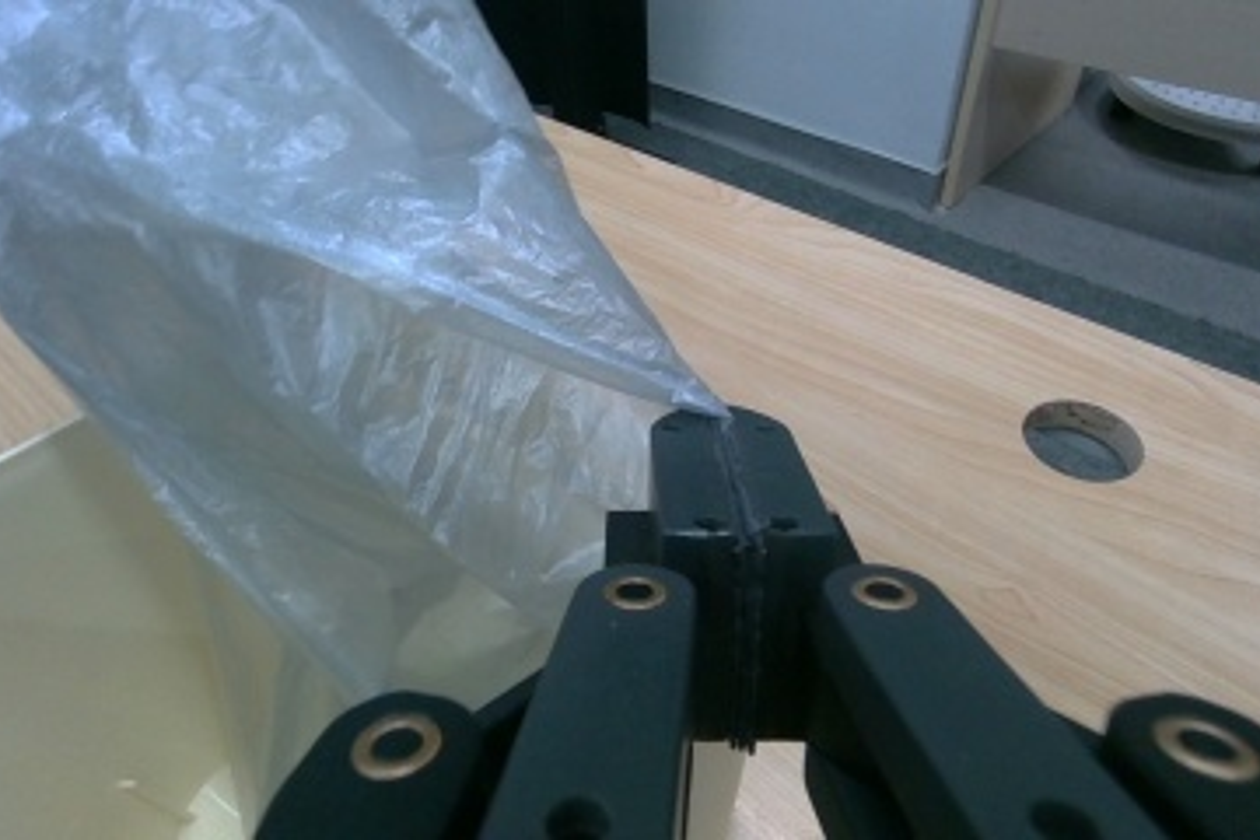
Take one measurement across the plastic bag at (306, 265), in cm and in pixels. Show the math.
Real size ~ 10.3 cm
Endpoints: (84, 405), (535, 123)
Size in pixels = sqrt((535 - 84)**2 + (405 - 123)**2) = 532 px
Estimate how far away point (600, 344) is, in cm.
13.1
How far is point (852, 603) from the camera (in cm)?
6.8
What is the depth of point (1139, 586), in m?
0.287
